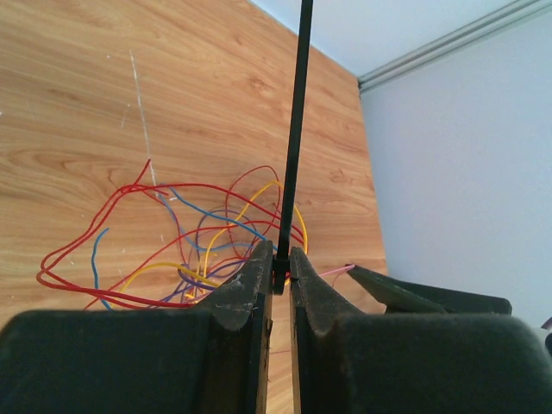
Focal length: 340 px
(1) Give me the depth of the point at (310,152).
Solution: 60.8 centimetres, roughly.
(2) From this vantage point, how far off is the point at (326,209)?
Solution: Depth: 61.2 centimetres.
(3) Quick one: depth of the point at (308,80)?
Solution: Looks like 65.2 centimetres.
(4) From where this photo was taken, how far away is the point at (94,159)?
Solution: The point at (94,159) sits about 32.2 centimetres away.
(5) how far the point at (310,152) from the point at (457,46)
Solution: They're about 44.6 centimetres apart.
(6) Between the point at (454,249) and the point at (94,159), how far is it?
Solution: I'd say 69.8 centimetres.
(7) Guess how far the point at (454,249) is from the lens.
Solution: The point at (454,249) sits about 72.5 centimetres away.
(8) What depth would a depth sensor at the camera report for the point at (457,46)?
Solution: Looks like 73.8 centimetres.
